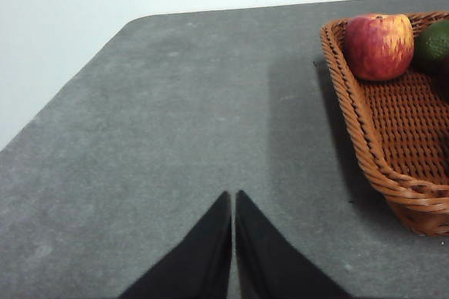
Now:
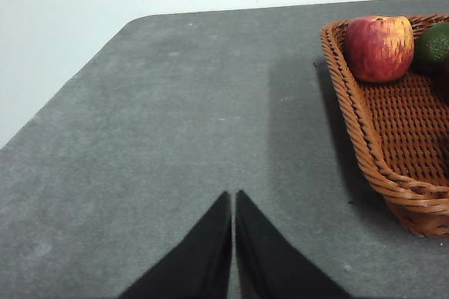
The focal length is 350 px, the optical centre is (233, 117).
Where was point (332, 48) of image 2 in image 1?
[332, 46]
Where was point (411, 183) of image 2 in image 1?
[411, 182]
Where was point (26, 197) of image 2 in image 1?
[26, 198]
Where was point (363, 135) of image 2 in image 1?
[363, 134]
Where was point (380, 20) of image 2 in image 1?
[380, 18]
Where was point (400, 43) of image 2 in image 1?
[400, 41]
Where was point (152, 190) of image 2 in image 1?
[152, 191]
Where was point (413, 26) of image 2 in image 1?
[413, 24]
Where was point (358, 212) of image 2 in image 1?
[359, 212]
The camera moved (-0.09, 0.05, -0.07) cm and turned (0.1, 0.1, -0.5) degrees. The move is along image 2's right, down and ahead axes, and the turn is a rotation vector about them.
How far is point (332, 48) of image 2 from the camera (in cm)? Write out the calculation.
Same point in image 1: (332, 46)
Lens distortion: small
Corrected for the turn = (332, 46) rotated by (-0.1, -0.1, 0.5) degrees = (332, 48)
Shift in x = 332 - 332 = 0 px, too small to triangulate
Depth ~ 36.1 cm
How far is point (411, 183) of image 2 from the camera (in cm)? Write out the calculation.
Same point in image 1: (411, 182)
Lens distortion: small
Corrected for the turn = (411, 182) rotated by (-0.1, -0.1, 0.5) degrees = (410, 184)
Shift in x = 410 - 411 = -1 px, too small to triangulate
Depth ~ 19.6 cm
